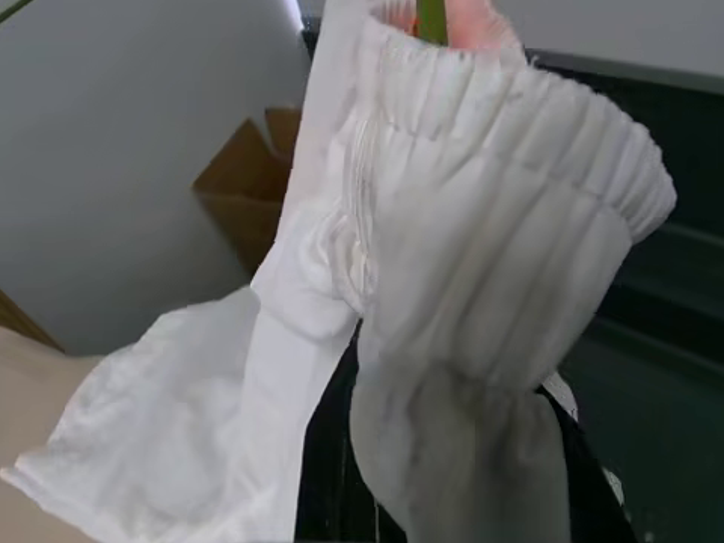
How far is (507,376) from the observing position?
6.9cm

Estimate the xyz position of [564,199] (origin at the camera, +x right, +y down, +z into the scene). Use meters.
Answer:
(0.022, -0.008, 0.066)

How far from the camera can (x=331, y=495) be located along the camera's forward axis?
65mm

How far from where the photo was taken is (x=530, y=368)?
69 millimetres

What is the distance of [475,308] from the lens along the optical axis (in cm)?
6.8

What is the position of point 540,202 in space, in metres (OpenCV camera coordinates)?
(0.020, -0.008, 0.066)

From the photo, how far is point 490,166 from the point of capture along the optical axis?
0.066 m

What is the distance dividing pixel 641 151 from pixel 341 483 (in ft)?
0.166

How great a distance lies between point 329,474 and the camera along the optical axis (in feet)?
0.217

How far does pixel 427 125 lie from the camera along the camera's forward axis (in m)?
0.069

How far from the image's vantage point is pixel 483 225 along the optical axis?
0.067 m

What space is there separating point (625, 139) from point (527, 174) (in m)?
0.012

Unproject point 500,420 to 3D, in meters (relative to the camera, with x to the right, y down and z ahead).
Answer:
(0.016, 0.017, 0.068)

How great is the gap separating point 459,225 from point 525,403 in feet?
0.072

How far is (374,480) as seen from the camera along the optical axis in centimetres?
6.6
